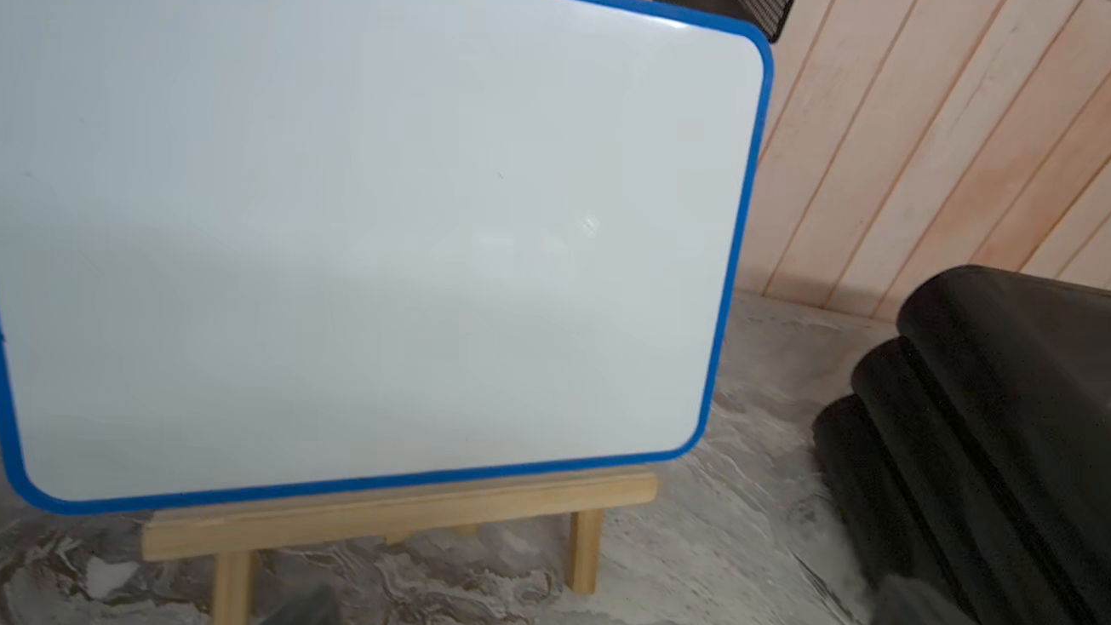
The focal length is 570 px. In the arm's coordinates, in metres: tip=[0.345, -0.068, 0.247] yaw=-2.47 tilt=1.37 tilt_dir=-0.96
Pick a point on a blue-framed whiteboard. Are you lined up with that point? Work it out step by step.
Blue-framed whiteboard: at (336, 185)
Spot straight below the gripper: below the picture
Gap right in the picture ≈ -0.090 m
Gap up in the picture ≈ 0.130 m
Picture right, in the arm's axes = (cos(yaw), sin(yaw)) = (cos(-2.47), sin(-2.47)) = (-0.783, -0.622)
Picture up, in the arm's axes = (-sin(yaw), cos(yaw)) = (0.622, -0.783)
Move = gap right · picture right + gap up · picture up = -0.090 · (-0.783, -0.622) + 0.130 · (0.622, -0.783) = (0.151, -0.046) m
New position = tip + move = (0.345, -0.068) + (0.151, -0.046) = (0.496, -0.114) m
Distance to move = √(0.151² + (-0.046)²) = 0.158 m
Lined up (within 0.02 m)? 0.158 ≥ 0.02, so no
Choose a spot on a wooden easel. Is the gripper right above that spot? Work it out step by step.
Wooden easel: at (397, 521)
Spot straight below the gripper: below the picture
Gap right in the picture ≈ -0.051 m
Gap up in the picture ≈ 0.088 m
Picture right, in the arm's axes = (cos(yaw), sin(yaw)) = (cos(-2.47), sin(-2.47)) = (-0.783, -0.622)
Picture up, in the arm's axes = (-sin(yaw), cos(yaw)) = (0.622, -0.783)
Move = gap right · picture right + gap up · picture up = -0.051 · (-0.783, -0.622) + 0.088 · (0.622, -0.783) = (0.095, -0.037) m
New position = tip + move = (0.345, -0.068) + (0.095, -0.037) = (0.440, -0.105) m
Distance to move = √(0.095² + (-0.037)²) = 0.102 m
Lined up (within 0.02 m)? 0.102 ≥ 0.02, so no
